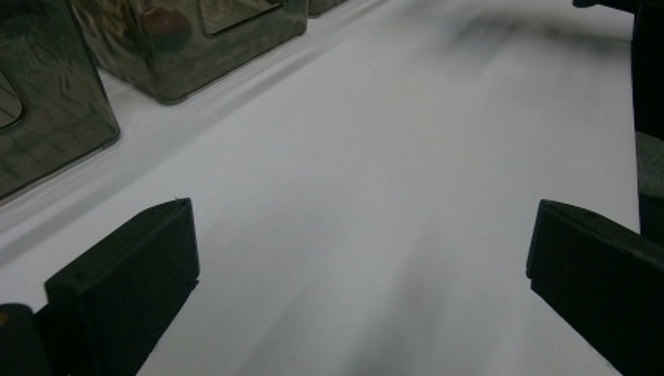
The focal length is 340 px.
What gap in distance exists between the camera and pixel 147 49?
0.598ft

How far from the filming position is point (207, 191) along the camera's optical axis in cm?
17.1

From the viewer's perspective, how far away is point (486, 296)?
0.149 meters

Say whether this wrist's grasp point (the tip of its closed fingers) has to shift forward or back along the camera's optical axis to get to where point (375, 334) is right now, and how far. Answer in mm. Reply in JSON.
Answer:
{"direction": "forward", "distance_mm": 19}

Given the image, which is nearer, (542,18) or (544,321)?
(544,321)

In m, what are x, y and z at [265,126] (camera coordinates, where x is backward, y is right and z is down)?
(-0.211, -0.041, -0.039)

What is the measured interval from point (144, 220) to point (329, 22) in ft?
0.975

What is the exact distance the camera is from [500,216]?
18.2 cm

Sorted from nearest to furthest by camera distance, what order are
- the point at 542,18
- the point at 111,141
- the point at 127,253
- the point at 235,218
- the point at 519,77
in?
1. the point at 127,253
2. the point at 235,218
3. the point at 111,141
4. the point at 519,77
5. the point at 542,18

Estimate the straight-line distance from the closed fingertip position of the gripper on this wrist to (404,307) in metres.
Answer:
0.055

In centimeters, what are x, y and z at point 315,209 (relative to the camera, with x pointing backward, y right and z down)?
(-17.1, -0.8, 1.0)

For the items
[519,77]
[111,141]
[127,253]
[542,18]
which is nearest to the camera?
[127,253]

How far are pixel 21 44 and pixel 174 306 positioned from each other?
0.421 feet

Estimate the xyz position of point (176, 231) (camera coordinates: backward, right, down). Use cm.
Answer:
(-7.7, -3.5, 1.0)

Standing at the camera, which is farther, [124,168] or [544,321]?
[124,168]

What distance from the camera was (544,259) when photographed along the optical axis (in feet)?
0.264

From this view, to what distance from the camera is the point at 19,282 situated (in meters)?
0.131

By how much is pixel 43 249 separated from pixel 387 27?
312 mm

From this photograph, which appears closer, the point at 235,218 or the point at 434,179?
the point at 235,218

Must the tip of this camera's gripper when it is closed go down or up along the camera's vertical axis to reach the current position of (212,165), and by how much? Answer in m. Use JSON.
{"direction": "up", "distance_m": 0.020}

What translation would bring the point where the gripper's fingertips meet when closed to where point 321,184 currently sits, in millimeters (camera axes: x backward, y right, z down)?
(-70, -15, -10)

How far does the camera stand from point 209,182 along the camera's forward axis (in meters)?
0.176

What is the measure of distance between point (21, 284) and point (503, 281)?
0.658 feet

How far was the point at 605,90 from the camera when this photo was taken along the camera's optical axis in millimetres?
289

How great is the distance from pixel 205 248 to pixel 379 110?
0.147 metres

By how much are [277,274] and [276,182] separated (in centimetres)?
5.4

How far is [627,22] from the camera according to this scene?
15.86 inches
